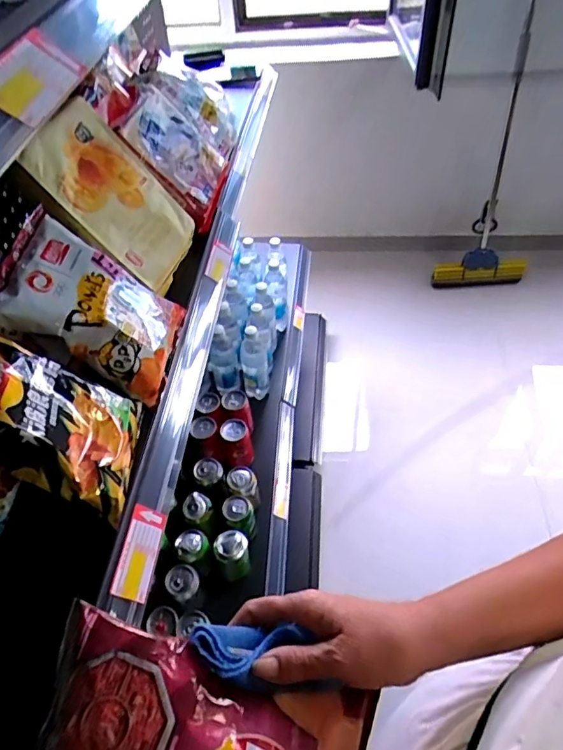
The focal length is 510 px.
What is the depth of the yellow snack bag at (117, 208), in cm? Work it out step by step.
Endpoints: (44, 125), (178, 266)
True size ≈ 27.3 cm
Size in pixels = √((178 − 44)² + (266 − 125)²) = 195 px
Distance from the camera = focal length × true size / size in pixels = 510 × 27.3 / 195 = 71.4 cm
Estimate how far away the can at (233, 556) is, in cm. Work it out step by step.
Endpoints: (231, 530), (231, 582)
True size ≈ 10.5 cm
Size in pixels = 582 − 530 = 52 px
Distance from the camera = focal length × true size / size in pixels = 510 × 10.5 / 52 = 103.0 cm
